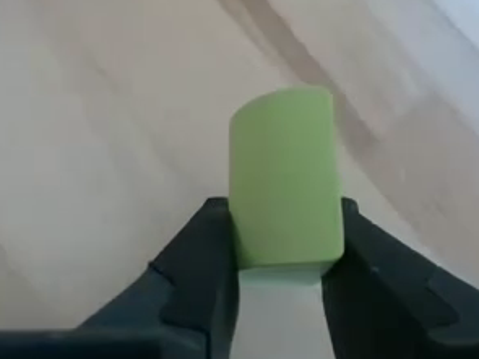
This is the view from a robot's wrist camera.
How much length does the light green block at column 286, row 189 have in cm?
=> 3.1 cm end to end.
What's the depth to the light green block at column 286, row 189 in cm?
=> Depth: 9.1 cm.
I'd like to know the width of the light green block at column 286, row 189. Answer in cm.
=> I'd put it at 1.9 cm.
